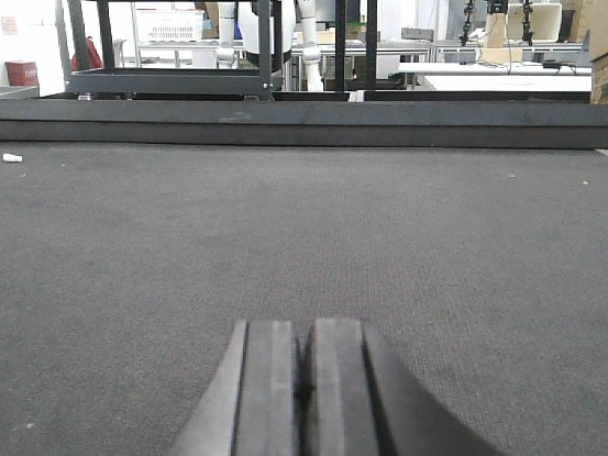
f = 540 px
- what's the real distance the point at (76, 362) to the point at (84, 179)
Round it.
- 46 centimetres
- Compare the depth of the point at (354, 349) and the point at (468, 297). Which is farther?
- The point at (468, 297)
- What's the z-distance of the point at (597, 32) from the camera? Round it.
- 103 centimetres
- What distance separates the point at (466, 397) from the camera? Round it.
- 34 centimetres
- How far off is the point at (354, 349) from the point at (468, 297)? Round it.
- 37 centimetres
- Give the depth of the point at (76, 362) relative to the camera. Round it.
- 37 centimetres
